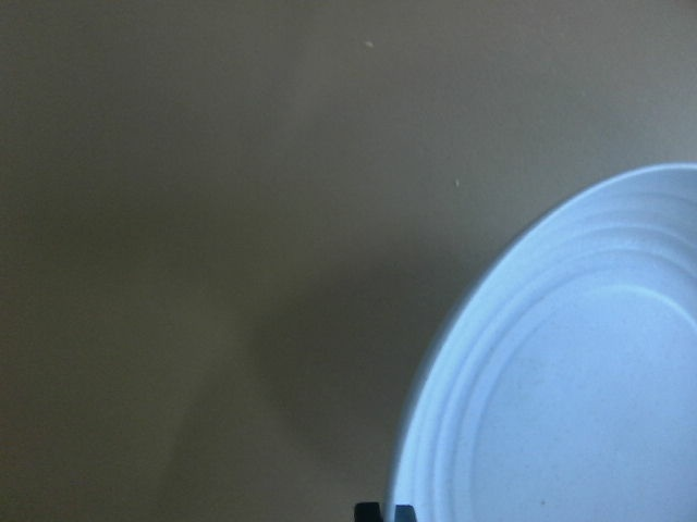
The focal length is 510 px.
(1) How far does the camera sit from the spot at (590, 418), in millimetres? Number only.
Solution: 194
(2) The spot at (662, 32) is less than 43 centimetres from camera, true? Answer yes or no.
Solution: yes
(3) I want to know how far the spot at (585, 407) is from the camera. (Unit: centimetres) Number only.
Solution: 19.3
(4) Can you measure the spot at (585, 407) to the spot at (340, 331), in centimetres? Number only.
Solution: 10.4
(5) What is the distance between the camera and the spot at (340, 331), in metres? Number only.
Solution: 0.231
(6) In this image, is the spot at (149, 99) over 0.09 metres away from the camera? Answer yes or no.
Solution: yes
